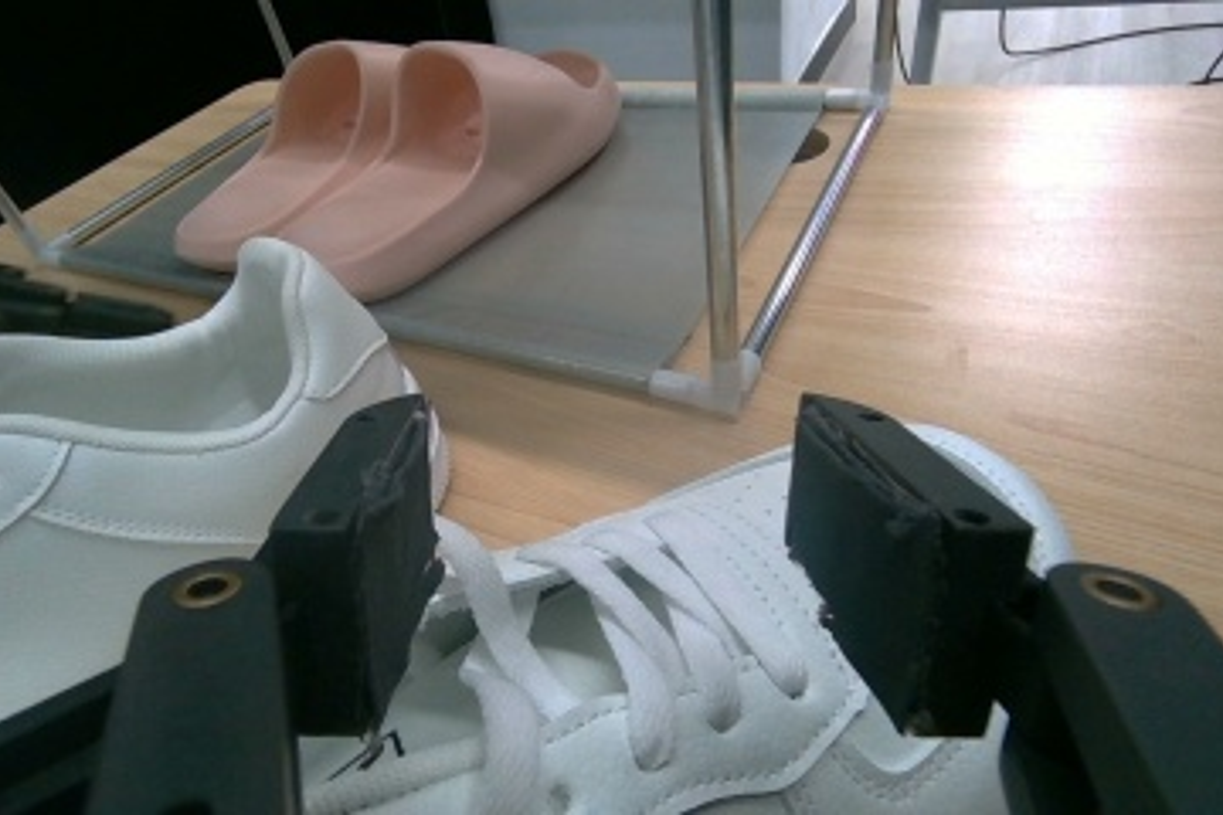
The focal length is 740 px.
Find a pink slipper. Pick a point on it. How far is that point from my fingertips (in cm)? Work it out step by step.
Where the fingertips would meet: pixel (607, 449), depth ≈ 11.2 cm
Pink slipper: pixel (324, 144), depth ≈ 46.5 cm
Ahead = object depth - fingertip depth = 46.5 - 11.2 = 35.3 cm
Right of the fingertips ≈ -15.1 cm
Down from the fingertips ≈ -17.2 cm
Distance = √(ahead² + right² + down²) = √(35.3² + (-15.1)² + (-17.2)²) = 42.1 cm
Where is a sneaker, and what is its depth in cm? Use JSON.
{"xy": [93, 463], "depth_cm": 18.3}
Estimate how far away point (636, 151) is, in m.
0.436
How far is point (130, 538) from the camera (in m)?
0.189
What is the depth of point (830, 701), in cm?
12.9
